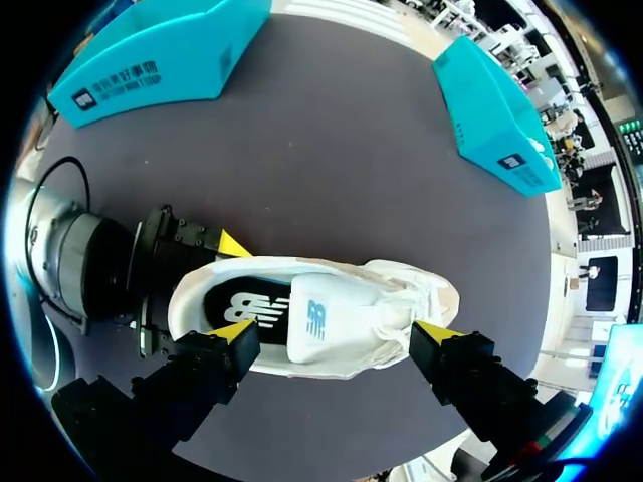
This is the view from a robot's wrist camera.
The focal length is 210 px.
How far is pixel column 288, row 95 from where the picture was taken?

Along the camera's viewing axis, pixel column 288, row 95 is 0.231 m out.

Relative to the camera, is pixel column 366, row 329 nearer than pixel column 244, row 201? Write 1 for yes and 0 for no.

1

With pixel column 426, row 386 as zero, what's the depth of pixel column 495, row 209?

Measured from the camera, pixel column 495, row 209 sits behind pixel column 426, row 386 by 0.080 m.

the depth at pixel column 374, row 372?

Judging by eye, pixel column 374, row 372 is 0.242 m from the camera.

